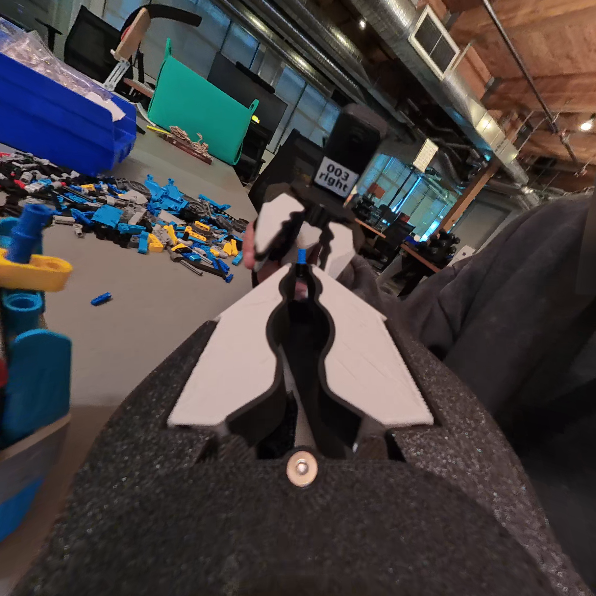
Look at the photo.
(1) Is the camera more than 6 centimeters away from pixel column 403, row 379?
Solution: yes
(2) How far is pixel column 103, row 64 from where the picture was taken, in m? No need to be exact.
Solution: Its depth is about 2.70 meters.
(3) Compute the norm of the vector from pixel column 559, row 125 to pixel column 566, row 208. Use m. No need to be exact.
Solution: About 5.28 meters apart.
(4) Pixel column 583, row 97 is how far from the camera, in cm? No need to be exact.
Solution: Looks like 300 centimeters.
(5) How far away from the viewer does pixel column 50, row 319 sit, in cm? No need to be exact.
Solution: Roughly 19 centimeters from the viewpoint.
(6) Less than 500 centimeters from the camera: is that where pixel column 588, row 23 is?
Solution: yes
